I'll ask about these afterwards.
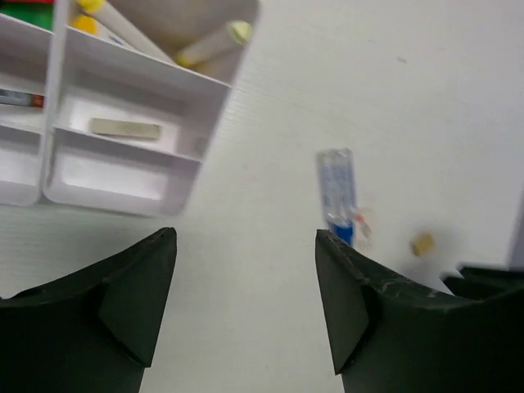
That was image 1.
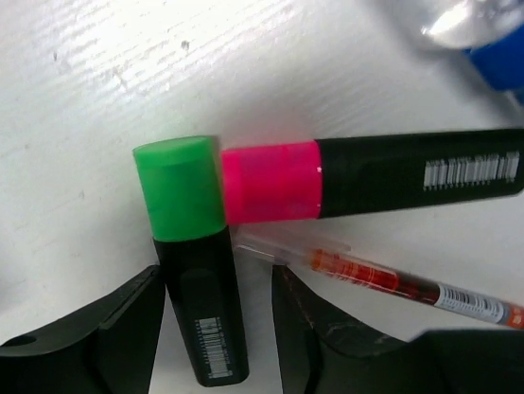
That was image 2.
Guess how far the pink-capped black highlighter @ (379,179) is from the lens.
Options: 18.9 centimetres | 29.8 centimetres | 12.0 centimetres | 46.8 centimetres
12.0 centimetres
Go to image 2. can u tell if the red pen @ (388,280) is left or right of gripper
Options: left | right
right
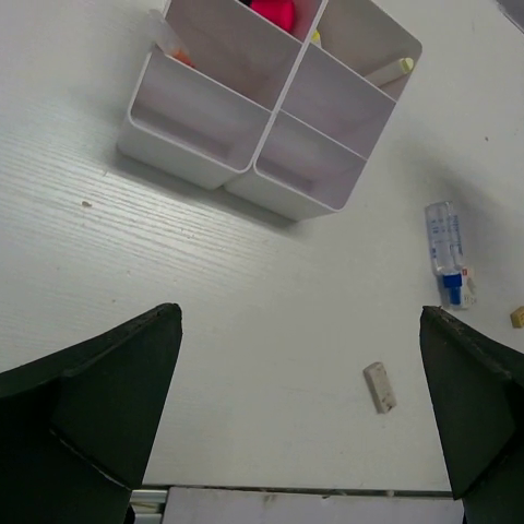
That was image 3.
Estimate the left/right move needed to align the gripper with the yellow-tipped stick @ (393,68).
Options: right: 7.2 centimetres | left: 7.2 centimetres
right: 7.2 centimetres
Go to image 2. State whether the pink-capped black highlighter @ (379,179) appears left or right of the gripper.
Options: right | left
right
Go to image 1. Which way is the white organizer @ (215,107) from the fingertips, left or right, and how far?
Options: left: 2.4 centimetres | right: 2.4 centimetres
left: 2.4 centimetres
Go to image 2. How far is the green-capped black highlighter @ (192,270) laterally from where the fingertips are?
Left: 0.8 centimetres.
